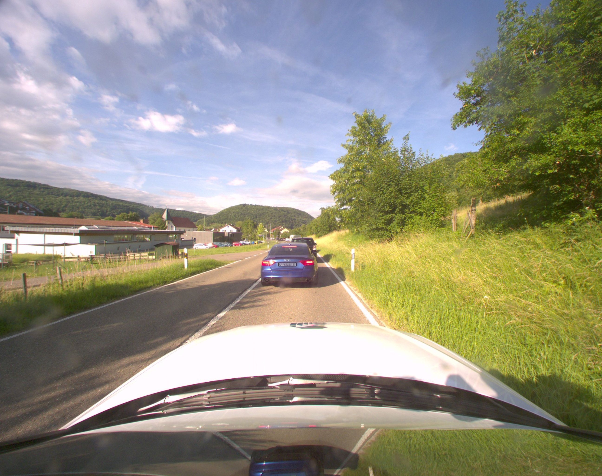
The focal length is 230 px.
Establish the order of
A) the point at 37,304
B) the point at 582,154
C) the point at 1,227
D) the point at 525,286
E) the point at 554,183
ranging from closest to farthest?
the point at 525,286 < the point at 37,304 < the point at 582,154 < the point at 554,183 < the point at 1,227

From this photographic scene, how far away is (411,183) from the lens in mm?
15903

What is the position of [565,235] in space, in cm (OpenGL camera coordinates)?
(639, 3, -553)

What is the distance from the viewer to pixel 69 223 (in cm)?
5790

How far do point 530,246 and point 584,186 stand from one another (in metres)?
2.14

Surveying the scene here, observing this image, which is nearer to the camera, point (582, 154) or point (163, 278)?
point (582, 154)

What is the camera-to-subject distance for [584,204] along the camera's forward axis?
5.73 m

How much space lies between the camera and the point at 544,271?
15.2 ft

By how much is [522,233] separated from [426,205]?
854 centimetres

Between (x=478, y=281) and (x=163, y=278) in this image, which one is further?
(x=163, y=278)

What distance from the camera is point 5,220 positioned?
46364mm

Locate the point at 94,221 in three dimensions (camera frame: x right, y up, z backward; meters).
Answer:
(-64.69, 4.71, -69.25)

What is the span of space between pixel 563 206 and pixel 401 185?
31.5ft

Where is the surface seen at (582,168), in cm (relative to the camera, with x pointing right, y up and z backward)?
(725, 176, -588)

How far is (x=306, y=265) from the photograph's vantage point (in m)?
6.62

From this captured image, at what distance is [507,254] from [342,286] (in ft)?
14.4

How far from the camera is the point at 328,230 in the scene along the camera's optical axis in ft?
189

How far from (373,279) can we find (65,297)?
7.91 m

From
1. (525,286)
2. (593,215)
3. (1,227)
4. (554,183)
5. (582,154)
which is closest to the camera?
(525,286)

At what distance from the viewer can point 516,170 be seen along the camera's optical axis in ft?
18.3

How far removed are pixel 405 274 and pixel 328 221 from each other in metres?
50.8

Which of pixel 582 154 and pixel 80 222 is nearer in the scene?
pixel 582 154

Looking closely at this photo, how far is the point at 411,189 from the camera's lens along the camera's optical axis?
16353mm
